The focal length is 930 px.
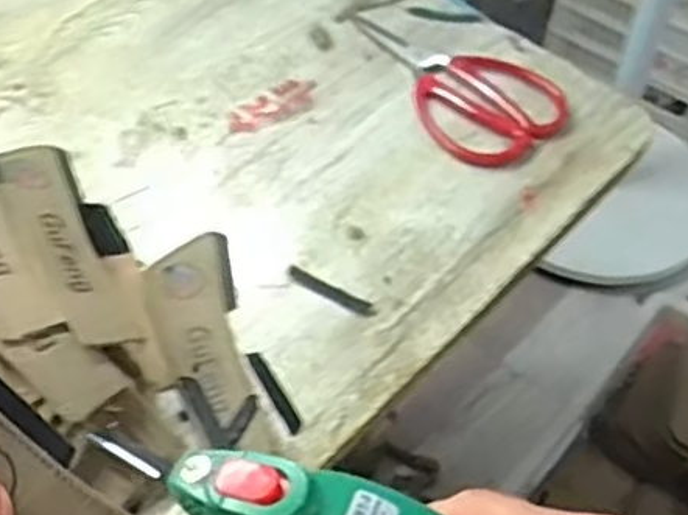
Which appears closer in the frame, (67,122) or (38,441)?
(38,441)

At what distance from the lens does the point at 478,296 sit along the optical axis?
552 mm

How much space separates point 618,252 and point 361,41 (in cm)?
72.2

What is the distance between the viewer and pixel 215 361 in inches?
20.16

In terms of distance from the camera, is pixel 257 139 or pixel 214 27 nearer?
pixel 257 139

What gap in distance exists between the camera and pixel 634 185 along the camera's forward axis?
4.370ft

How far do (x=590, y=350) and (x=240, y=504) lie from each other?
0.932 metres

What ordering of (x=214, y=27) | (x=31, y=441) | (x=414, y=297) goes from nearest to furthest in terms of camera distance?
(x=31, y=441) → (x=414, y=297) → (x=214, y=27)

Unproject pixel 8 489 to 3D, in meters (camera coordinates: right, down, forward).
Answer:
(-0.109, 0.076, 0.300)

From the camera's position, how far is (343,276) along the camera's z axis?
1.831 feet

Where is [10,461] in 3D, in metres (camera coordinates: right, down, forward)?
(-0.109, 0.067, 0.302)

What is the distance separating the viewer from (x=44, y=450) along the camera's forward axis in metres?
0.308

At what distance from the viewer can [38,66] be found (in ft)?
2.244

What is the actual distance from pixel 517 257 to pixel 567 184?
0.077 metres

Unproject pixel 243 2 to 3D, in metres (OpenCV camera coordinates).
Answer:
(-0.079, -0.200, 0.743)

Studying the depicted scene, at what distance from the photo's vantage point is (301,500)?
0.952 feet

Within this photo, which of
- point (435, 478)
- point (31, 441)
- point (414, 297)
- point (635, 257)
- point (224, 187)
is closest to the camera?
point (31, 441)

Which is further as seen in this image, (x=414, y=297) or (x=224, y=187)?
(x=224, y=187)

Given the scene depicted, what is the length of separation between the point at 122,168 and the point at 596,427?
23.17 inches

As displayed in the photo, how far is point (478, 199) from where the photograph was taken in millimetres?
603

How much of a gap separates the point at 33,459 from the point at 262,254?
280mm

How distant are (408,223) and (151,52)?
9.91 inches

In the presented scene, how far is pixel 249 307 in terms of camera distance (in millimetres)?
539
